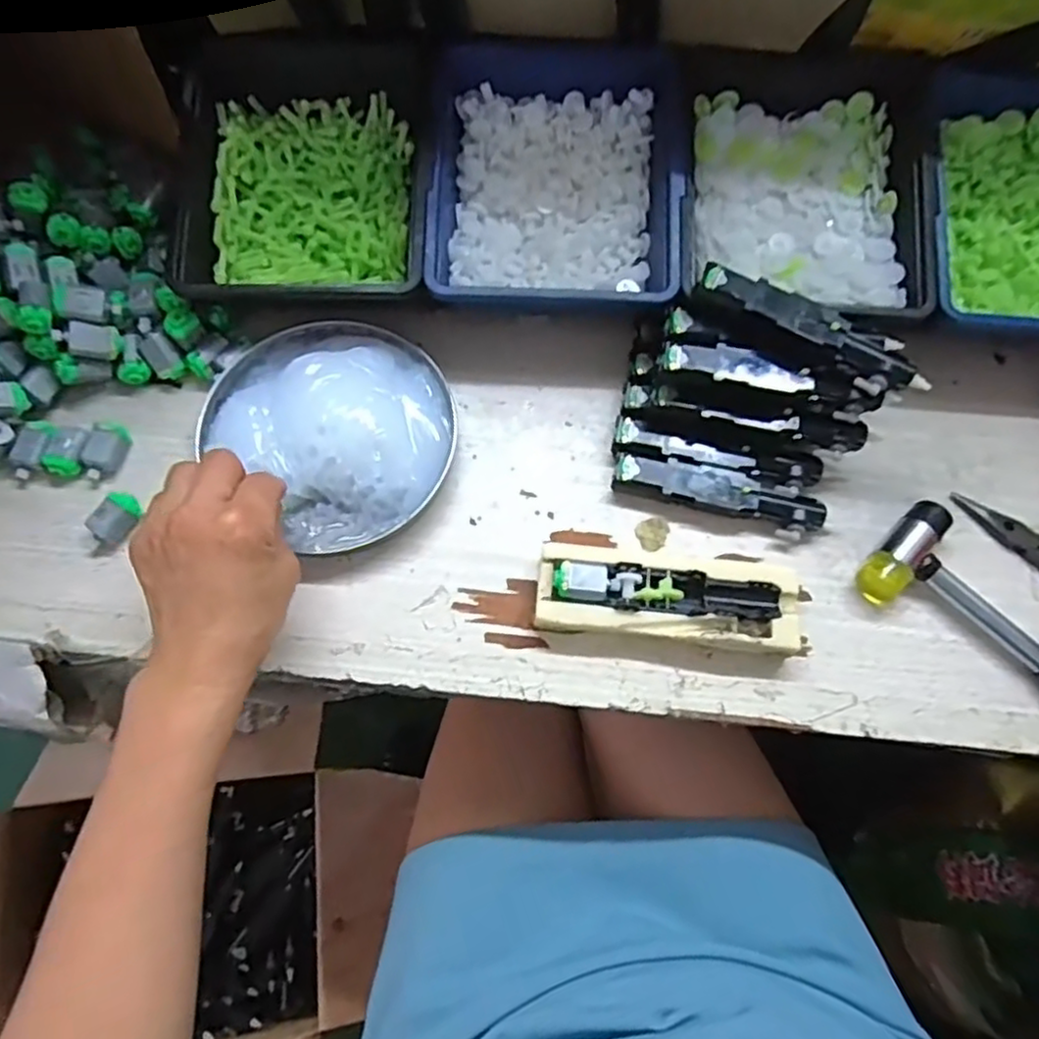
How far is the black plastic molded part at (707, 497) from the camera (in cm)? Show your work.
Edge pixels: (613, 466), (826, 516)
Physical size: about 12.6 cm
Size in pixels = sqrt((826 - 613)^2 + (516 - 466)^2) = 219 px
Focal length: about 690 px
Distance = focal length * physical size / size in pixels = 690 * 12.6 / 219 = 39.7 cm
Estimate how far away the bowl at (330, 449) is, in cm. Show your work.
Edge pixels: (194, 437), (457, 437)
Physical size: about 15.5 cm
Size in pixels = 457 - 194 = 263 px
Distance = focal length * physical size / size in pixels = 690 * 15.5 / 263 = 40.7 cm
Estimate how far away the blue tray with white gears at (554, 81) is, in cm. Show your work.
Edge pixels: (554, 42), (554, 309)
Physical size: about 16.0 cm
Size in pixels = 309 - 42 = 267 px
Distance = focal length * physical size / size in pixels = 690 * 16.0 / 267 = 41.3 cm
